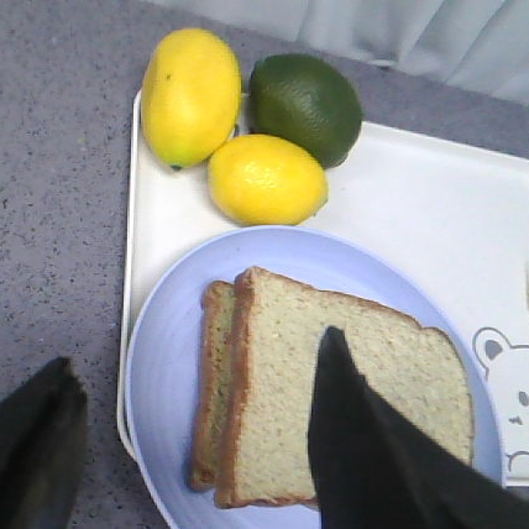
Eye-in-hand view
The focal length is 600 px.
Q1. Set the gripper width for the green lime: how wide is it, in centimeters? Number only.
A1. 7.9

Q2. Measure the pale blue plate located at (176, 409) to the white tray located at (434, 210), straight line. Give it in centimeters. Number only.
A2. 27.6

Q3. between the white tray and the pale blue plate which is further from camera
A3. white tray

